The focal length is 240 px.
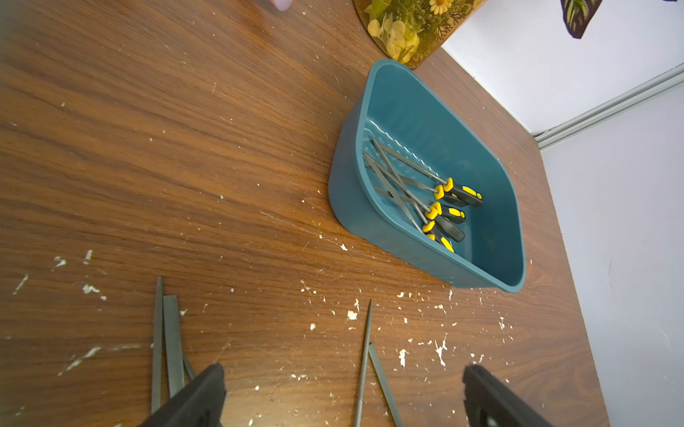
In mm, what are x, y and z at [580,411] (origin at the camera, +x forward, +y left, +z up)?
(407, -420, -327)

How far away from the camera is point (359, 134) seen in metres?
0.185

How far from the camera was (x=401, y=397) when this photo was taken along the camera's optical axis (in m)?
0.212

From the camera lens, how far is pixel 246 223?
18.4cm

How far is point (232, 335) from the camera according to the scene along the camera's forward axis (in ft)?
0.511

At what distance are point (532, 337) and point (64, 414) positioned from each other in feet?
1.718

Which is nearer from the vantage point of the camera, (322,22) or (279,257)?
(279,257)

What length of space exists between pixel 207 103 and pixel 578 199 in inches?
32.12

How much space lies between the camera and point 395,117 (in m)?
0.285

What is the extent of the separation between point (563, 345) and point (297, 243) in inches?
21.59

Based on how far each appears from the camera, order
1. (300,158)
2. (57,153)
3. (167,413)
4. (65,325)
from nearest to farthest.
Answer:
(167,413) < (65,325) < (57,153) < (300,158)

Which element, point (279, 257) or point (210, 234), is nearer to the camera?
point (210, 234)

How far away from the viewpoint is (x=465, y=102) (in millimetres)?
493

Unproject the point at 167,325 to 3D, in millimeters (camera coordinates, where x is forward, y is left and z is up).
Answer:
(138, 103, -61)

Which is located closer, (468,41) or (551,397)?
(551,397)

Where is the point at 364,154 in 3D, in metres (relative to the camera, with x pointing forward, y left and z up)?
(0.264, -0.023, 0.057)

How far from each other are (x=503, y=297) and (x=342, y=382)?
300 millimetres

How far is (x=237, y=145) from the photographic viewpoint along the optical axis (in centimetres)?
20.0

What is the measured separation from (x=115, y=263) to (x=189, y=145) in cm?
8.6

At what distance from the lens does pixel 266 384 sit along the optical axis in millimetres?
157

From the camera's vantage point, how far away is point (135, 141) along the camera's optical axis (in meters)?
0.162

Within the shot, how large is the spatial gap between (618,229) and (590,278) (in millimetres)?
117

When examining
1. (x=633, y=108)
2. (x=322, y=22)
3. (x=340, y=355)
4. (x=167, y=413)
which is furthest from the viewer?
(x=633, y=108)
